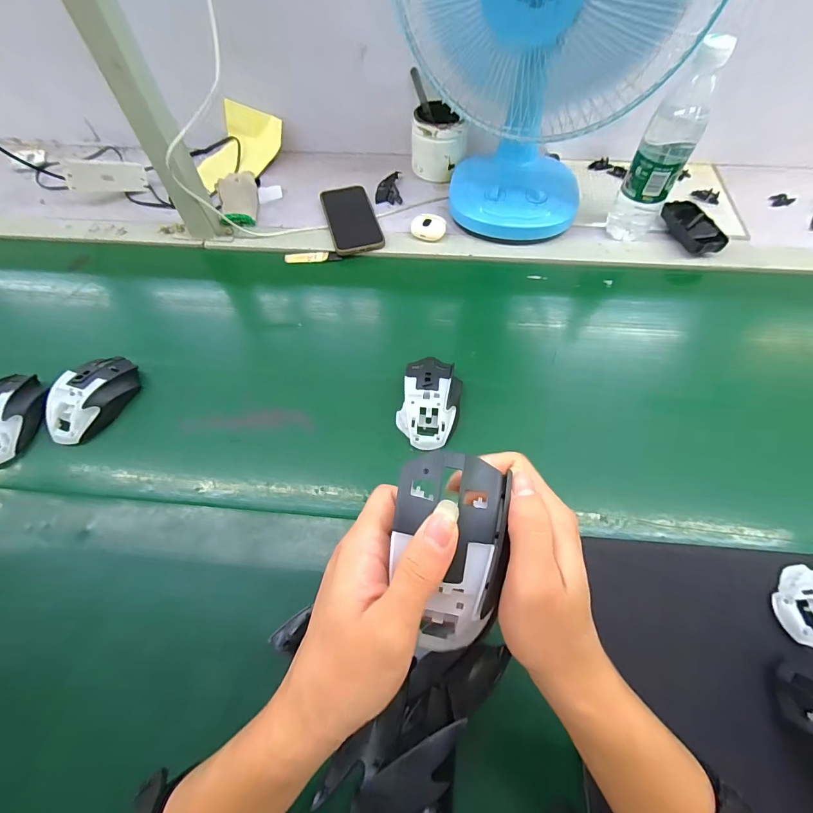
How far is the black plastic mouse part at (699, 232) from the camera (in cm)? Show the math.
Edge pixels: (666, 202), (716, 253)
Physical size across the line of sight ≈ 10.7 cm
Size in pixels = sqrt((716 - 666)^2 + (253 - 202)^2) = 71 px
Focal length ≈ 390 px
Distance = focal length * physical size / size in pixels = 390 * 10.7 / 71 = 58.8 cm
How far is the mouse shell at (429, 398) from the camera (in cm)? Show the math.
Edge pixels: (438, 360), (419, 450)
Physical size across the line of sight ≈ 10.4 cm
Size in pixels = sqrt((438 - 419)^2 + (450 - 360)^2) = 92 px
Distance = focal length * physical size / size in pixels = 390 * 10.4 / 92 = 44.1 cm
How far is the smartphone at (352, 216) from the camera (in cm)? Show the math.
Edge pixels: (341, 188), (361, 253)
Physical size across the line of sight ≈ 10.9 cm
Size in pixels = sqrt((361 - 341)^2 + (253 - 188)^2) = 68 px
Distance = focal length * physical size / size in pixels = 390 * 10.9 / 68 = 62.5 cm
